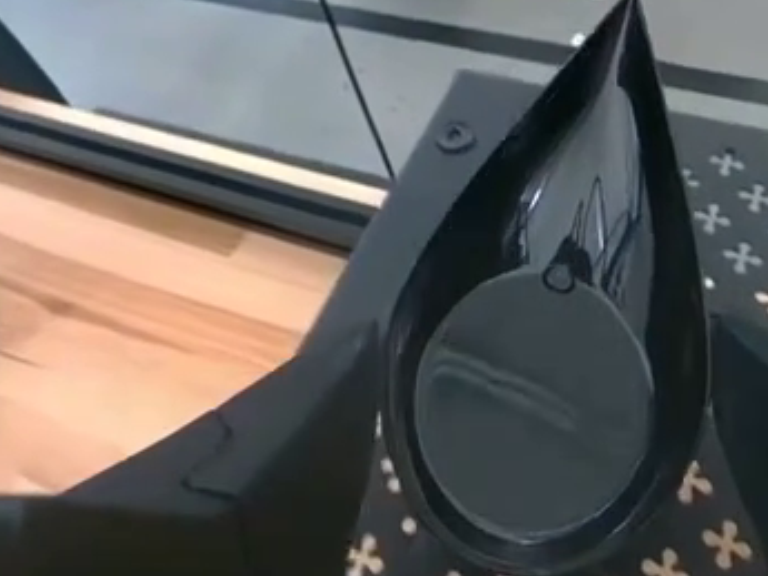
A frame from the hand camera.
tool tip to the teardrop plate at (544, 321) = 0.5cm
